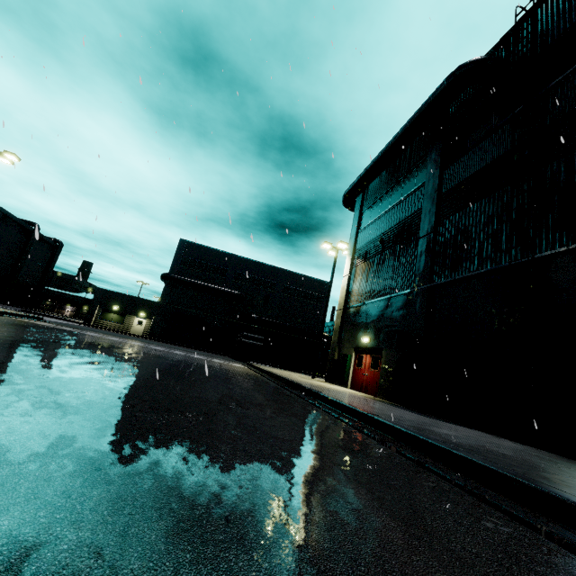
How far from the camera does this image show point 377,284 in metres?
16.3

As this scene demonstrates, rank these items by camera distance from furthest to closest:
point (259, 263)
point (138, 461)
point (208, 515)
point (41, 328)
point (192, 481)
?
point (259, 263)
point (41, 328)
point (138, 461)
point (192, 481)
point (208, 515)

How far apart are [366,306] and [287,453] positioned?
47.6 ft

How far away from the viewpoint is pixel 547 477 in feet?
11.7

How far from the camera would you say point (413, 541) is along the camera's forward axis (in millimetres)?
1873

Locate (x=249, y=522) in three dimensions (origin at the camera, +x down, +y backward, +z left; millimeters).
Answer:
(1364, -1676, 223)

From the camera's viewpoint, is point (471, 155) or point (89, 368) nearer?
point (89, 368)

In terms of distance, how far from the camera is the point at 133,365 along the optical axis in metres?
7.56

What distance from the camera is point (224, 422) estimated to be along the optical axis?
382 centimetres

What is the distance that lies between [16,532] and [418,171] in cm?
1816

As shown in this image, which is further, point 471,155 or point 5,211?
point 5,211

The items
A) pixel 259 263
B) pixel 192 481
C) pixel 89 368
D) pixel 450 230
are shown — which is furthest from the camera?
pixel 259 263

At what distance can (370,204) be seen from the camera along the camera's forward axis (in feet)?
66.5

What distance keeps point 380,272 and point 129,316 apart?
35.9 meters

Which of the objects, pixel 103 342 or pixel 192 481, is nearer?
pixel 192 481

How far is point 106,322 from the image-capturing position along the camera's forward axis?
3866 cm

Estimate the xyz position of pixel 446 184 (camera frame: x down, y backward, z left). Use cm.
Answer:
(-460, -1287, -710)

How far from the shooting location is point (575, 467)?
4.99 metres

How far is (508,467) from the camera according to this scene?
3625 mm

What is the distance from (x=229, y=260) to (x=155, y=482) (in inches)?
1728

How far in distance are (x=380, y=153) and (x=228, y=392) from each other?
54.3 ft

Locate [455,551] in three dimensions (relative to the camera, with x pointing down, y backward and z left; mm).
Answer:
(1708, -1868, -1089)

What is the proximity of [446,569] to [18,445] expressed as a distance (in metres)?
2.83
